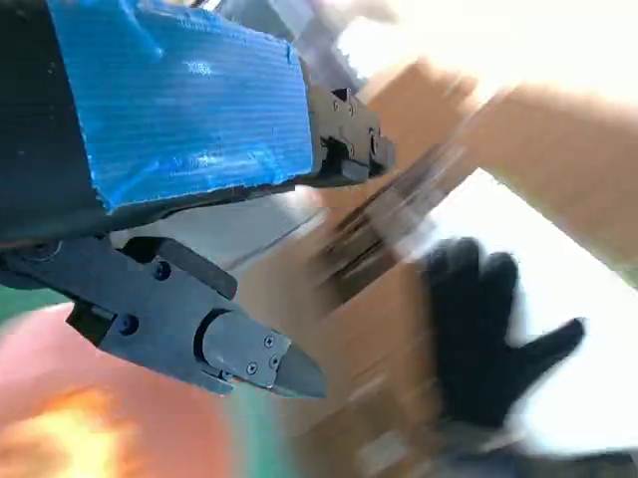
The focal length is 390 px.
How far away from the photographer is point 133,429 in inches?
11.31

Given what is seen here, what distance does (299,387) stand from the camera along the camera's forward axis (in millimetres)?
102

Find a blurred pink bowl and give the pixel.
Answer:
(111, 399)
